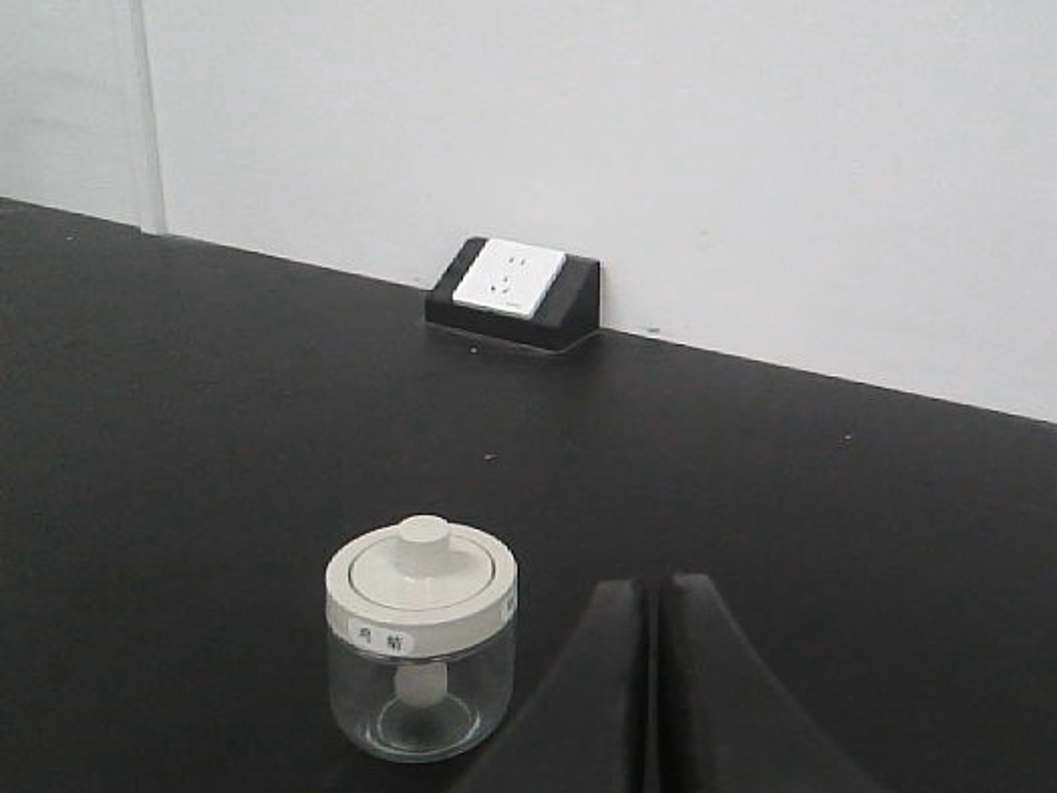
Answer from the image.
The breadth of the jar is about 7.8 centimetres.
